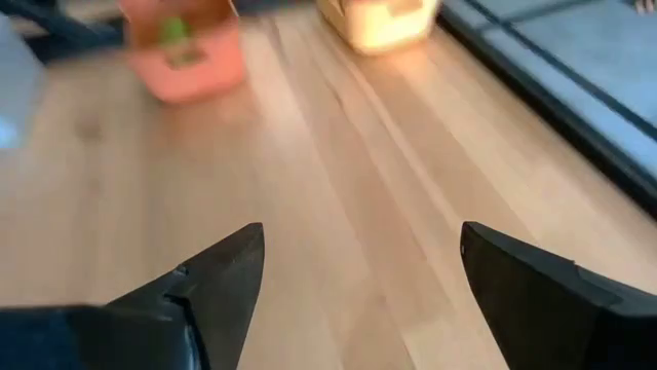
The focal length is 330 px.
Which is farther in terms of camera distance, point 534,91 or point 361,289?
point 534,91

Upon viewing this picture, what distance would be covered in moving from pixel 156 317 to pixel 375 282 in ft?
0.79

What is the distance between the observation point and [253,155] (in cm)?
36.9

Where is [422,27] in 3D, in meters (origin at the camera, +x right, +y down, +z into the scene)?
(0.131, -0.214, 0.452)

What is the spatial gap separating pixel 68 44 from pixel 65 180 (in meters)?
0.30

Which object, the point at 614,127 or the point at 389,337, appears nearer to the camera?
the point at 389,337

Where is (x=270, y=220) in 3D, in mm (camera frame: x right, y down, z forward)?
(-53, 34, 317)

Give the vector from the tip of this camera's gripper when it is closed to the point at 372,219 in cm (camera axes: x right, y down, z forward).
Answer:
(3.1, 1.4, 20.0)

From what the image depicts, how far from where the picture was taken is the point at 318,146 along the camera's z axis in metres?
0.37

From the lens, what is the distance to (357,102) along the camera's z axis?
409 mm

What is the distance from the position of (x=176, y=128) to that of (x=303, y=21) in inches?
10.88

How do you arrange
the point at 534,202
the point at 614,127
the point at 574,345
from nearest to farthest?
the point at 574,345, the point at 534,202, the point at 614,127

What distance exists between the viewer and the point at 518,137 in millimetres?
354

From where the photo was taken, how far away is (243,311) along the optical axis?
0.285 feet

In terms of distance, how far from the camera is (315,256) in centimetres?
29.2

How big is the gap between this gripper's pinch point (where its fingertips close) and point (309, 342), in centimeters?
17.6

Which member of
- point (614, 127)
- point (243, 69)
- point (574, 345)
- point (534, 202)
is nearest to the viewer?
point (574, 345)

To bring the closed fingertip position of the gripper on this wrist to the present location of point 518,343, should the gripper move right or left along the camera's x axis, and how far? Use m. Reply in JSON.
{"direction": "right", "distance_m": 0.035}

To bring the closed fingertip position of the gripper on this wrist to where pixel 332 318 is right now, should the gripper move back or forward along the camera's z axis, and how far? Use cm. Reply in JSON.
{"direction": "forward", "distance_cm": 15.1}

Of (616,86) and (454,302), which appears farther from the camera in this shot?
(616,86)

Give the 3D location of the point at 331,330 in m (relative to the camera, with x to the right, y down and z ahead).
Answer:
(0.003, 0.112, 0.255)

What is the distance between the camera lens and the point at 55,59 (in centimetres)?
51.5

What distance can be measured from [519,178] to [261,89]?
1.049ft

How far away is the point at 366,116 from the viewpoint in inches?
15.42

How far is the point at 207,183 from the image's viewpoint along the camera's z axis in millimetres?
349

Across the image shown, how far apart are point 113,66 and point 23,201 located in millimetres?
244

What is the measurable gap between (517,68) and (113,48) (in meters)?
0.59
